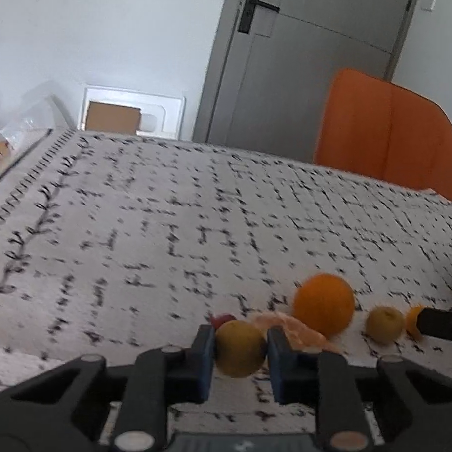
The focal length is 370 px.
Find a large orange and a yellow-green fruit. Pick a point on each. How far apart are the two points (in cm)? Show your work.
Large orange: at (324, 304), depth ≈ 21.7 cm
Yellow-green fruit: at (239, 341), depth ≈ 13.6 cm
Gap in the image plane ≈ 5.1 cm
Depth gap = 21.7 − 13.6 = 8.1 cm
Distance = √(gap in the image plane² + depth gap²) = √(5.1² + 8.1²) = 9.6 cm
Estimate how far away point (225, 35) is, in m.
1.427
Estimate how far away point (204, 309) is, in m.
0.223
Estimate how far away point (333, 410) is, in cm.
7.1
